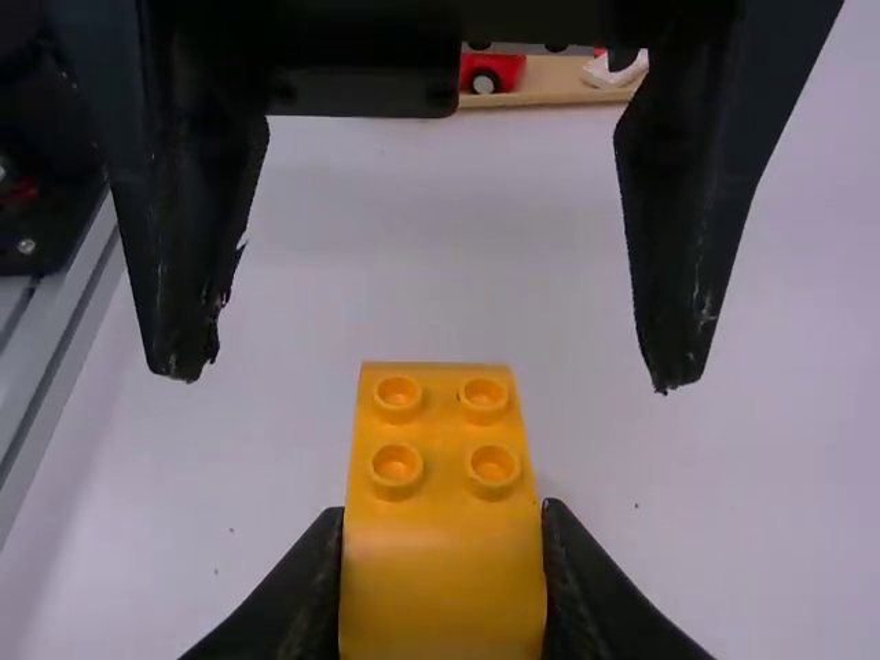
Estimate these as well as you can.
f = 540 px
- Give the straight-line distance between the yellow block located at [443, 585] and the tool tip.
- Approximately 1.4 centimetres.
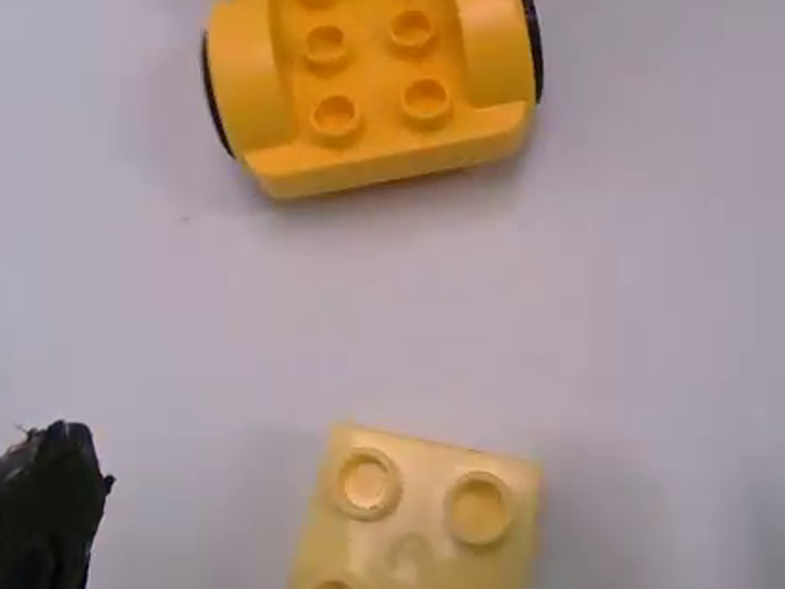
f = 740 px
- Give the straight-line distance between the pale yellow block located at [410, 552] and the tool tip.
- Approximately 1.7 centimetres.
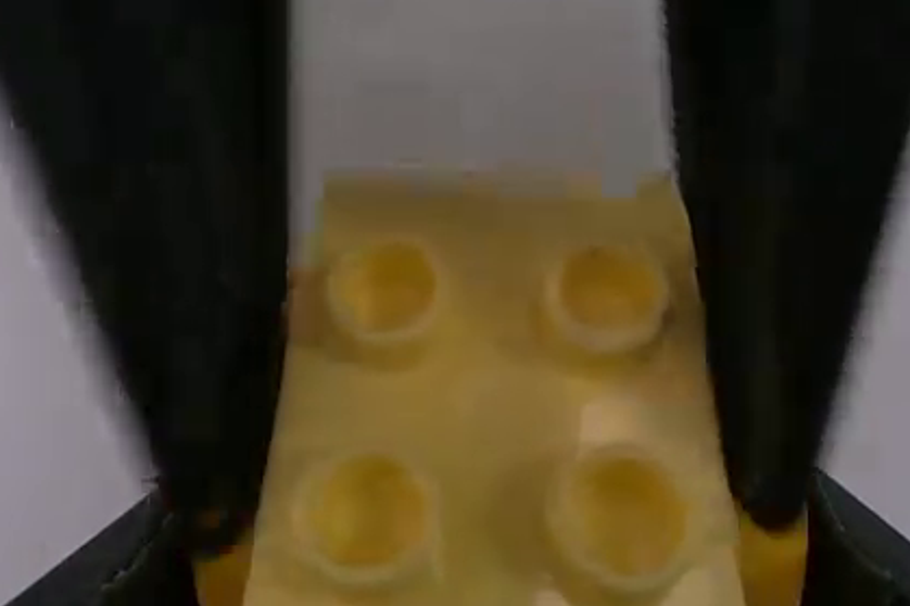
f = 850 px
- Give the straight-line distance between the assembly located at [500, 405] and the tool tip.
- Approximately 3.7 centimetres.
